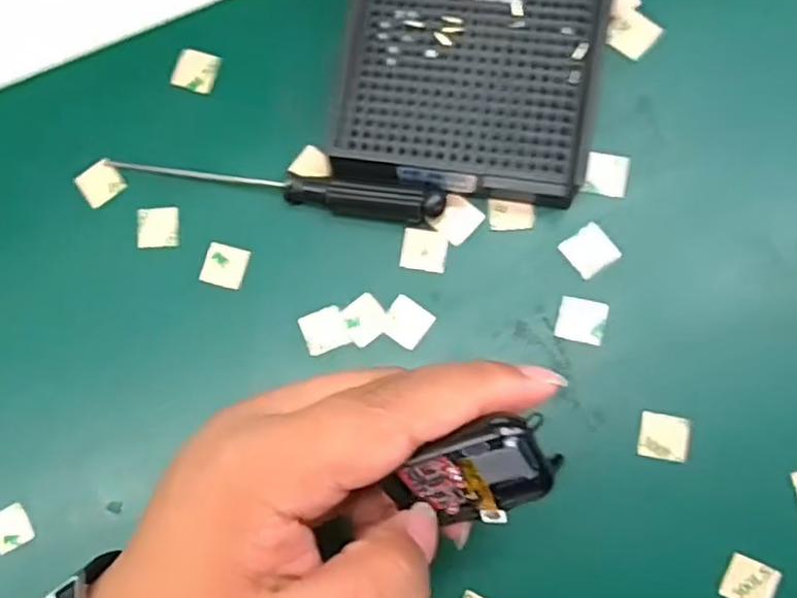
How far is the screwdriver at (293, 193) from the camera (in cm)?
26.4
